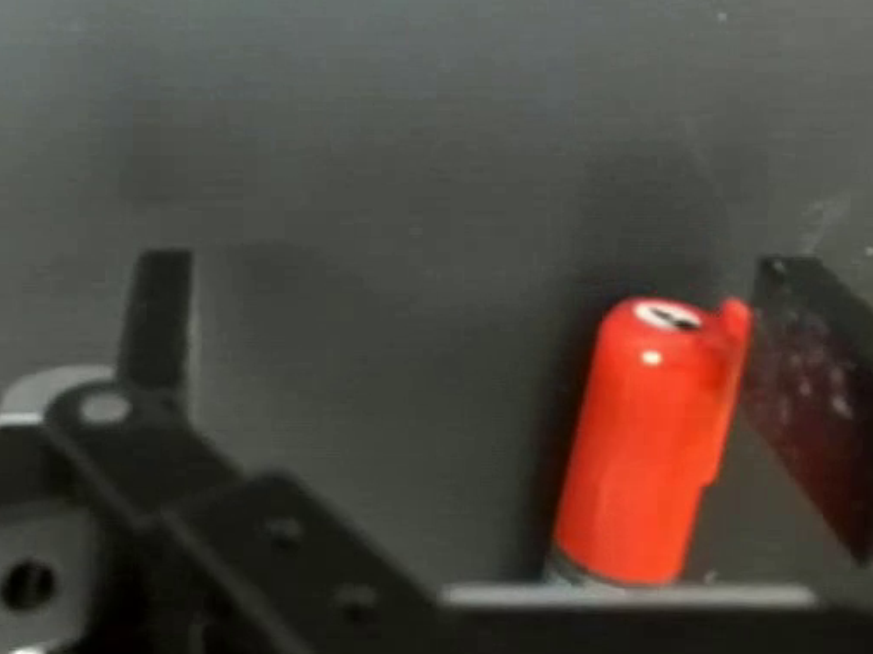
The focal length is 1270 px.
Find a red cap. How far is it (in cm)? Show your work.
Pixel: (668, 347)
Opposite edges: (578, 419), (721, 451)
Size in the image = √((721 − 578)² + (451 − 419)²) = 147 px
Actual size ≈ 1.9 cm
Depth = focal length × actual size / size in the image = 1270 × 1.9 / 147 = 16.4 cm
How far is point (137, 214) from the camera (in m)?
0.174
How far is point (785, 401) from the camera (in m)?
0.153
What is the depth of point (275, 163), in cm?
17.2
